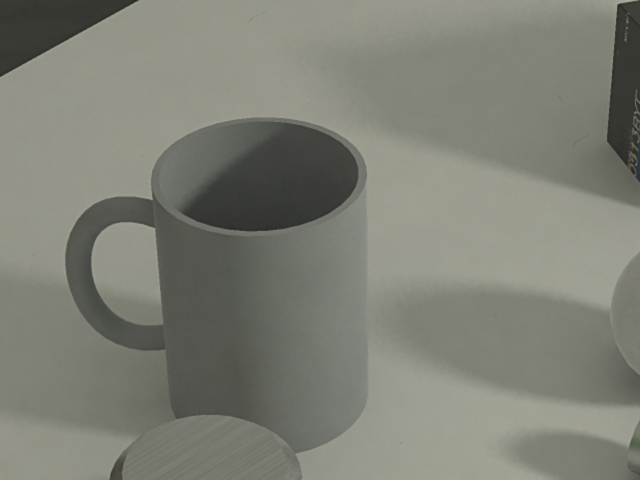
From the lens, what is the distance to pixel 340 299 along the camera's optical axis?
2.299ft

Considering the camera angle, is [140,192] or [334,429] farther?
[140,192]

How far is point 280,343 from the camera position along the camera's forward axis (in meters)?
0.697

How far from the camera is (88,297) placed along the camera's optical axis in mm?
736

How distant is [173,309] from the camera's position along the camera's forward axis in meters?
0.710

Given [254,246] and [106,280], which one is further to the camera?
[106,280]

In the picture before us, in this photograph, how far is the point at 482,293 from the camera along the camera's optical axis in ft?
2.654

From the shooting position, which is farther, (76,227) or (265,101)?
(265,101)

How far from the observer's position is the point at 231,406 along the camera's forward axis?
716 millimetres

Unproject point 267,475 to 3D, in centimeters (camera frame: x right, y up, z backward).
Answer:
(-1.4, -6.4, -52.2)

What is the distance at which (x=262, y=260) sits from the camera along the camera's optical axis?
2.214ft

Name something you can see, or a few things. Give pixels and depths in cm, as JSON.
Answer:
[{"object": "mug", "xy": [250, 290], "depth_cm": 68.3}]

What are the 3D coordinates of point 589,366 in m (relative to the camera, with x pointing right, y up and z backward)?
(0.108, -0.051, -0.768)

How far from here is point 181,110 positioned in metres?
0.934

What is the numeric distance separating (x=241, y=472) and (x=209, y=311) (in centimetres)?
17.6

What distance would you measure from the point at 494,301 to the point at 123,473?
310 mm

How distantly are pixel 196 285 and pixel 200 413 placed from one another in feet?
0.203

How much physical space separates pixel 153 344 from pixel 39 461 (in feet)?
0.205
